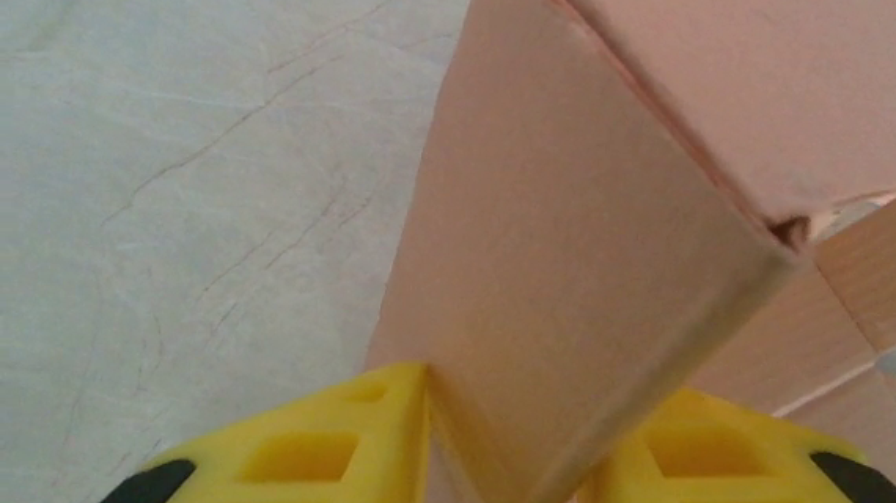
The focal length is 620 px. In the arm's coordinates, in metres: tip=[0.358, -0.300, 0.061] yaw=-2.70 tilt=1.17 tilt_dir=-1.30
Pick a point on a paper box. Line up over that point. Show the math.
Paper box: pixel (598, 253)
Where the gripper would land: (499, 394)
Offset right in the picture ≈ -0.008 m, ignoring height (the point only appears right of the landing spot because of the viewpoint)
Offset up in the picture ≈ -0.004 m
Picture right, in the arm's axes = (cos(yaw), sin(yaw)) = (cos(-2.70), sin(-2.70)) = (-0.904, -0.427)
Picture up, in the arm's axes = (-sin(yaw), cos(yaw)) = (0.427, -0.904)
Move = offset right × picture right + offset up × picture up = -0.008 × (-0.904, -0.427) + (-0.004) × (0.427, -0.904) = (0.006, 0.007) m
Goal = tip + move = (0.358, -0.300) + (0.006, 0.007) = (0.364, -0.293) m
Length of the move = √(0.006² + 0.007²) = 0.009 m
Lined up before moving (within 0.02 m)? 0.009 < 0.02, so yes
